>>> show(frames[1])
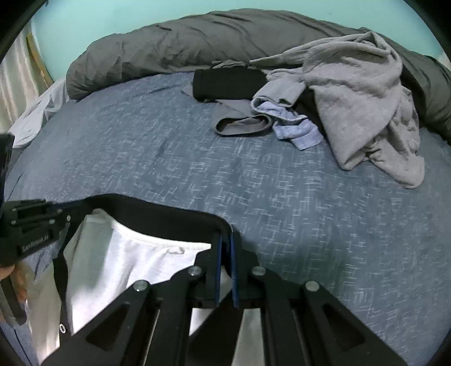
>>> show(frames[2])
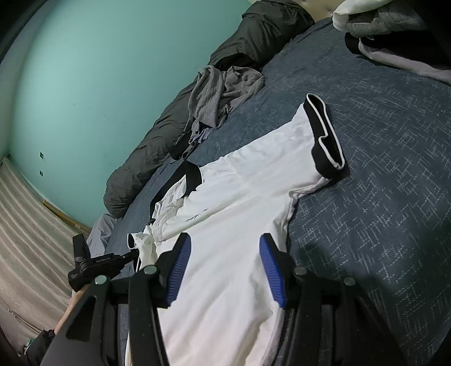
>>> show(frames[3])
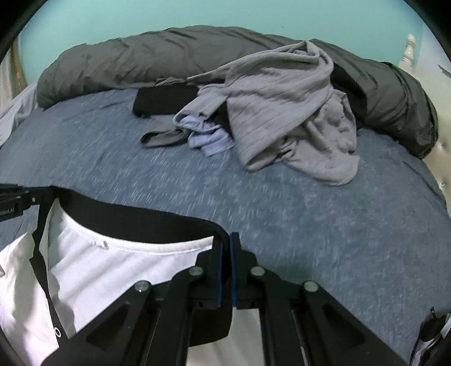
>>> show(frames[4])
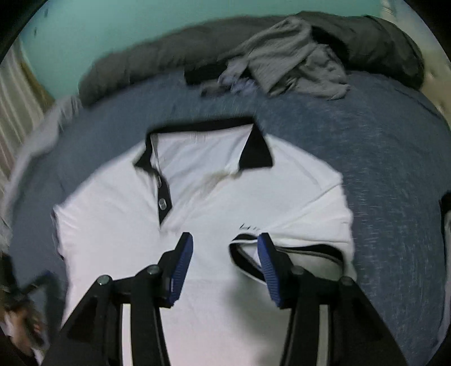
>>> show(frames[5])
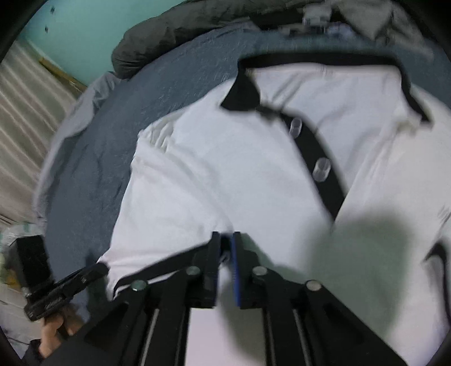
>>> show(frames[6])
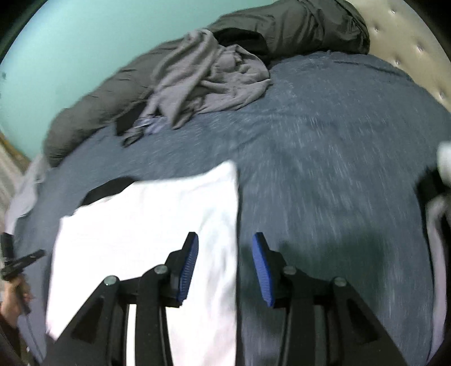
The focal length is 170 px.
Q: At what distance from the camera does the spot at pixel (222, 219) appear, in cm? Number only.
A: 19.6
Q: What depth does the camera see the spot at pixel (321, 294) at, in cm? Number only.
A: 6.1
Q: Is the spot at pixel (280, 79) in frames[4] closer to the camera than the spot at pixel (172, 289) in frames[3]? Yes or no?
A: No
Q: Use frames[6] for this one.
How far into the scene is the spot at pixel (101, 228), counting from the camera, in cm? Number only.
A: 26.0
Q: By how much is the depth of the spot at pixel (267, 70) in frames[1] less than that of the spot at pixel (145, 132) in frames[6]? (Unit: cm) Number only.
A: 11.0
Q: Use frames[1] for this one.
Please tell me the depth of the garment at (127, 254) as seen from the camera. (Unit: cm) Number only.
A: 14.0
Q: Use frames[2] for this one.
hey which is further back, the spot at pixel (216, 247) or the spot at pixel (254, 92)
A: spot at pixel (254, 92)
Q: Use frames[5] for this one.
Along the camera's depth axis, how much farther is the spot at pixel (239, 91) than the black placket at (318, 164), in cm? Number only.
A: 6.4
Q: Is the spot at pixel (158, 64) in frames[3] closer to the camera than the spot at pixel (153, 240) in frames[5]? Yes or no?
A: No
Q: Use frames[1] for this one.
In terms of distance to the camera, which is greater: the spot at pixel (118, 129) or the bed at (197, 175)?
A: spot at pixel (118, 129)
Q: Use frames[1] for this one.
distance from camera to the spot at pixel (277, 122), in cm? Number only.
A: 22.7
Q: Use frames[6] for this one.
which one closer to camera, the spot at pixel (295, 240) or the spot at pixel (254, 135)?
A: spot at pixel (295, 240)
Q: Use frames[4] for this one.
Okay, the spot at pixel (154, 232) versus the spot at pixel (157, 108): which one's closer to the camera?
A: spot at pixel (154, 232)
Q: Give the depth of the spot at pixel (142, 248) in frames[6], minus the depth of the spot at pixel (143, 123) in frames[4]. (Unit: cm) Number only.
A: -19.2
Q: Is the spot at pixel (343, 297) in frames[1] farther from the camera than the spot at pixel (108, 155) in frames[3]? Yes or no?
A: No
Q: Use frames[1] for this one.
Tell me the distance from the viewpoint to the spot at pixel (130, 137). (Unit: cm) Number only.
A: 25.8
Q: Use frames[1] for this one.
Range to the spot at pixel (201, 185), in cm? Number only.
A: 19.3
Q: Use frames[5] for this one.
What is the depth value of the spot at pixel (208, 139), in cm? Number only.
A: 17.1
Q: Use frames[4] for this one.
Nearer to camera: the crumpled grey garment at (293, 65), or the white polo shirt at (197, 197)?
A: white polo shirt
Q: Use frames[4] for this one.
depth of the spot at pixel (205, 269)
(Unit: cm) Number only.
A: 19.3
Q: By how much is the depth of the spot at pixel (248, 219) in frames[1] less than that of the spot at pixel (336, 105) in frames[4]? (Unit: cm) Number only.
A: 13.9
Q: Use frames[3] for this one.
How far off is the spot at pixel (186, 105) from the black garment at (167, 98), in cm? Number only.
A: 6.5
